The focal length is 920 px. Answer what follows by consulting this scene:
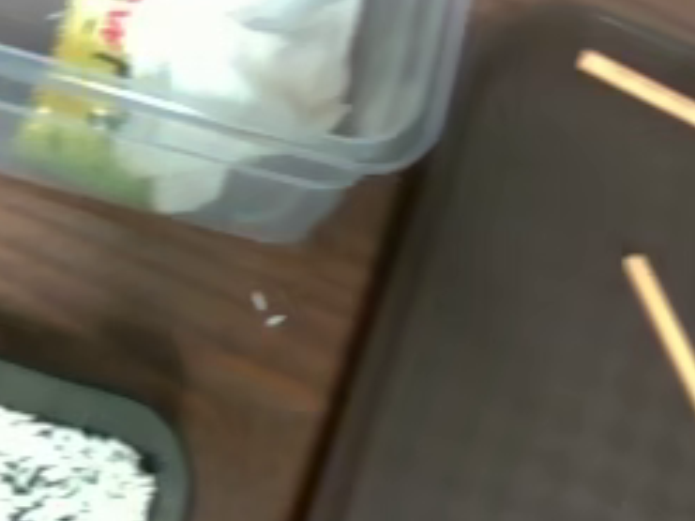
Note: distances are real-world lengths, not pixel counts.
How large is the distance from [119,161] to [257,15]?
0.062 meters

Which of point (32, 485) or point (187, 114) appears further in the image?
point (32, 485)

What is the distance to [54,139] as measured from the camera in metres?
0.276

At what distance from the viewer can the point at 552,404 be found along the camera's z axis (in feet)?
1.103

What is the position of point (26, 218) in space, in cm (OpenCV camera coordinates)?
(-11.2, -1.5, 30.8)

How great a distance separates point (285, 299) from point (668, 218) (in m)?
0.152

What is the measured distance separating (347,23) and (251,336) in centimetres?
10.8

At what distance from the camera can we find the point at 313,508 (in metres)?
0.302

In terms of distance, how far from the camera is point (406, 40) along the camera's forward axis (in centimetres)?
27.1

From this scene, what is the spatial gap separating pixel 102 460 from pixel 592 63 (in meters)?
0.245

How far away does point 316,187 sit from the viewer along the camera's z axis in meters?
0.265

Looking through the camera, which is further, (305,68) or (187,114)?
(305,68)

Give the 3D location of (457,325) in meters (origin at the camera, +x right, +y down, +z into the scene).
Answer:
(0.037, 0.023, 0.336)

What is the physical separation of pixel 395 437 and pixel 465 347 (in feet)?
0.139

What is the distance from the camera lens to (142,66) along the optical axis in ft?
0.938

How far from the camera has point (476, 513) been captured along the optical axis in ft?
1.038

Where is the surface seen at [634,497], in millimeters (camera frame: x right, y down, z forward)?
(96, 81, 333)

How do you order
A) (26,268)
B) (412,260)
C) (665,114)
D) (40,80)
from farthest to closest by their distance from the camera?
(665,114)
(412,260)
(26,268)
(40,80)

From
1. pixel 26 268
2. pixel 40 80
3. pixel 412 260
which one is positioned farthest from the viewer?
pixel 412 260

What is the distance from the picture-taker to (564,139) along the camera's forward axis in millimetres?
373

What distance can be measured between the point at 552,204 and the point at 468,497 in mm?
115

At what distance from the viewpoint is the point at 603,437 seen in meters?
0.337
